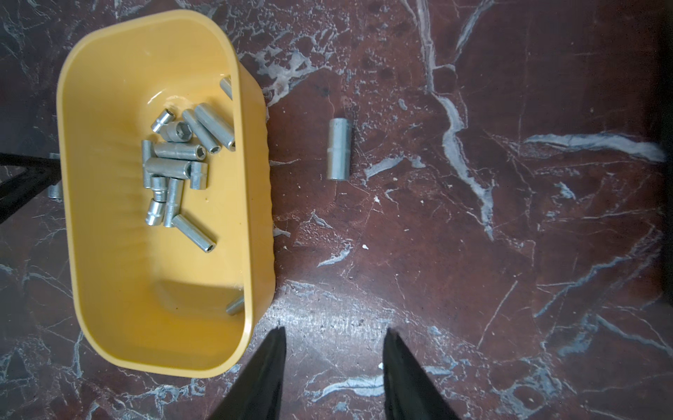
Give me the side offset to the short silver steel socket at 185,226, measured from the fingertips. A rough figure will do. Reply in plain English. 6 inches to the left, approximately.
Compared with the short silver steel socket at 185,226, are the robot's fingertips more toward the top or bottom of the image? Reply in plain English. The robot's fingertips are nearer the bottom of the image than the short silver steel socket at 185,226.
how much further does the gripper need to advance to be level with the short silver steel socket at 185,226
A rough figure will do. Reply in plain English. It's 5 inches.
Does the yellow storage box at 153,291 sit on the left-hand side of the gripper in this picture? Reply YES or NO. YES
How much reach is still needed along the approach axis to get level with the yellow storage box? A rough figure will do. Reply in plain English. Roughly 5 inches ahead of the tips.
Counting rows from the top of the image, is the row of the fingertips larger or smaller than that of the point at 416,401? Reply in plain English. The row number is smaller for the fingertips.
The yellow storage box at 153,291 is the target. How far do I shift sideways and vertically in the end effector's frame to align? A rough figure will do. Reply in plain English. Shift 7 inches to the left and 4 inches down.
